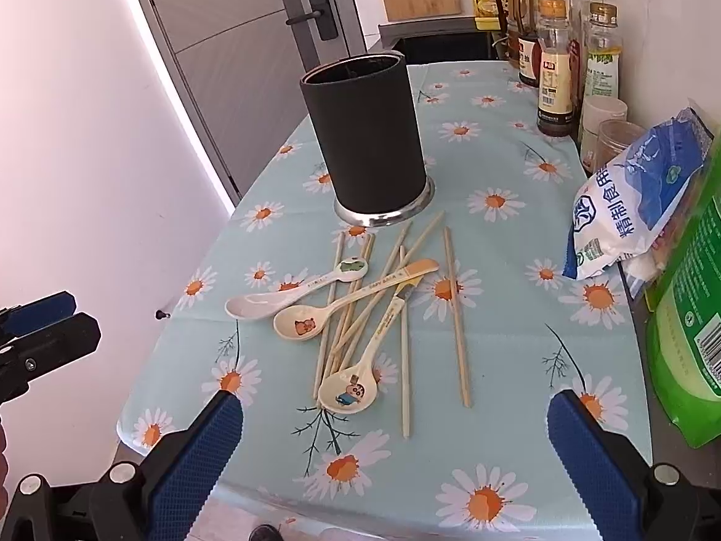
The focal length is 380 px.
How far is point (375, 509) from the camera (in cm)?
22.2
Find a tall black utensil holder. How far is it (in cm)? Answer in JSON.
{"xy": [366, 138], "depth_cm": 34.0}
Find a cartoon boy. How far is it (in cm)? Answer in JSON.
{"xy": [351, 393], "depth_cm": 28.4}
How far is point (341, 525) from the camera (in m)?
0.237
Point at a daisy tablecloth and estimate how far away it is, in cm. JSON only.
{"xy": [518, 313], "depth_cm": 30.4}
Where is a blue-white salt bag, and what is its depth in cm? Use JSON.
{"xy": [635, 203], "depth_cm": 27.5}
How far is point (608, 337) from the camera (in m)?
0.269
